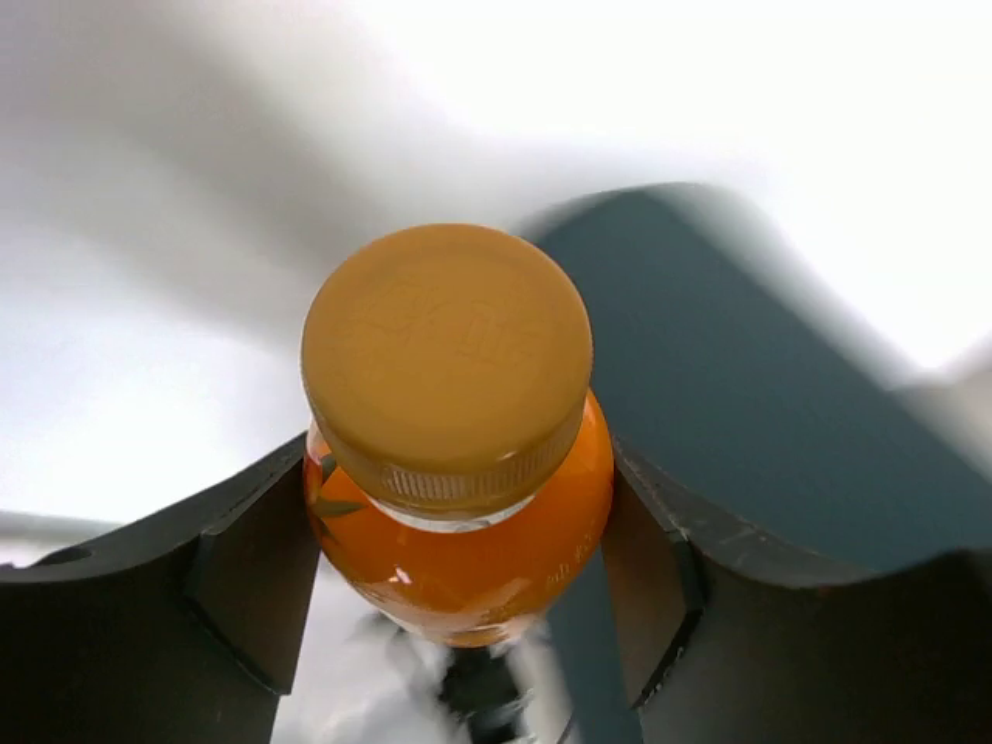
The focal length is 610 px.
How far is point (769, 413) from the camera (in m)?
0.20
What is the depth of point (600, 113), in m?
0.23
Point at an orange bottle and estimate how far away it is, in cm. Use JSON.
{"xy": [459, 461], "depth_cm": 7.6}
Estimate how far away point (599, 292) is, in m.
0.24
